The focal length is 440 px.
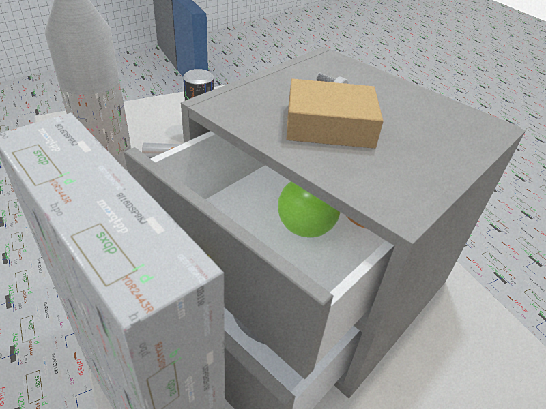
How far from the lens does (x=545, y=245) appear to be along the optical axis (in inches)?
77.24

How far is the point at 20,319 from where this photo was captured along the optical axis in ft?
4.922

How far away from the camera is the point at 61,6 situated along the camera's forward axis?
0.579 meters

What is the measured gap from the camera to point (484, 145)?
431 mm

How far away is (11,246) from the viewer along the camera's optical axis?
173.8 centimetres

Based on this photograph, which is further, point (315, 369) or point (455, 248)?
point (455, 248)

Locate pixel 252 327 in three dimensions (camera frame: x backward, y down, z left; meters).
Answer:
(-0.385, 0.109, 0.018)

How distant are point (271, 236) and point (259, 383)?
157 millimetres

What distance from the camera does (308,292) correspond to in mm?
299

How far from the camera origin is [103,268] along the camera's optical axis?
21.7 cm

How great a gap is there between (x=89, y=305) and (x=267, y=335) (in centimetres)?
16.6

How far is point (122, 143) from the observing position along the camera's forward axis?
72.7cm

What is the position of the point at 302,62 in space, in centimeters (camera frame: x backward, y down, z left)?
(-54.7, -17.8, -3.7)

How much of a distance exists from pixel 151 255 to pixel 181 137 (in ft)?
2.152

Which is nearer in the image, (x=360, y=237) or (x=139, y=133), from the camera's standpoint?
(x=360, y=237)

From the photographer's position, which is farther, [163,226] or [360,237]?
[360,237]

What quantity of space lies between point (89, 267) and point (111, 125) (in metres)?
0.526
